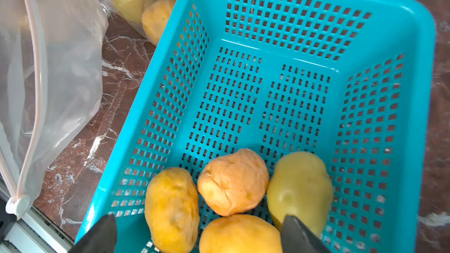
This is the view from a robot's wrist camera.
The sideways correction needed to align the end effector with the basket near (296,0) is 11.8 cm to the right.
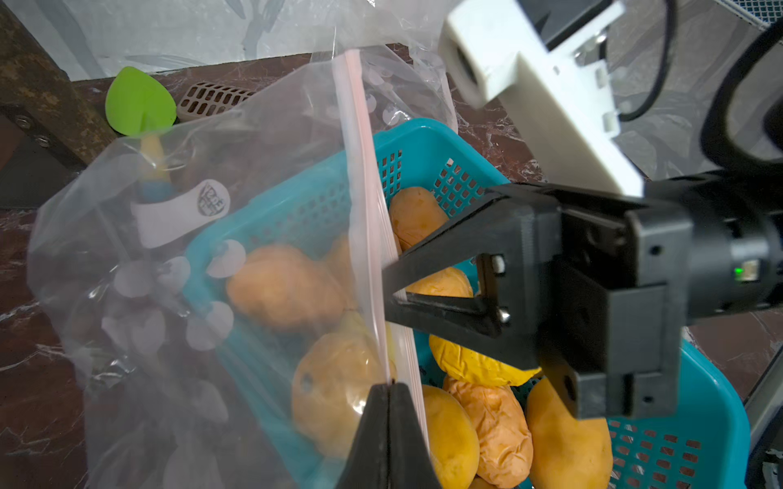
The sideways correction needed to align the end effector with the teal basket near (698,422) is 23.3 cm to the right.
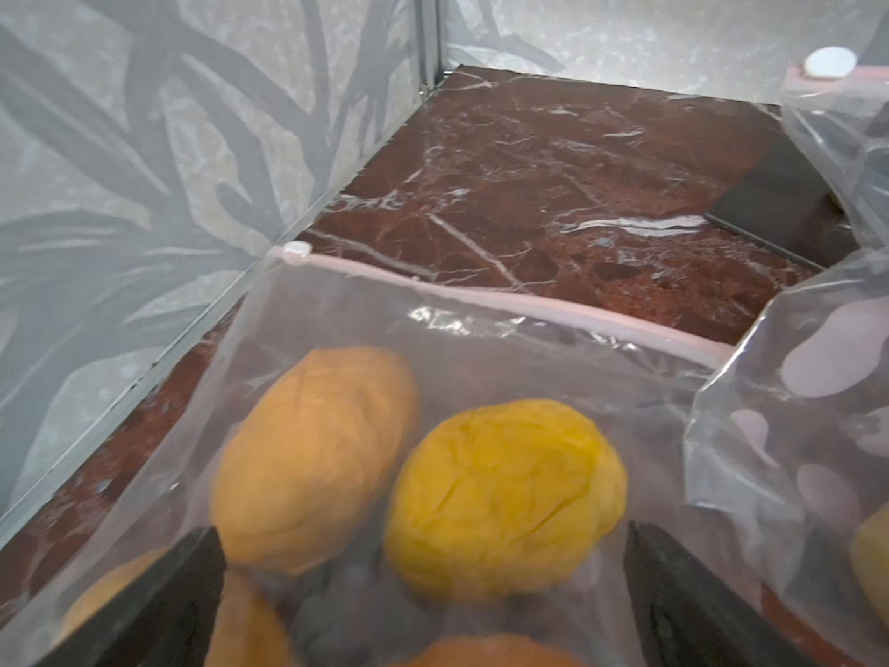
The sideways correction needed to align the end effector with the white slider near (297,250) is 7.6 cm to the left.
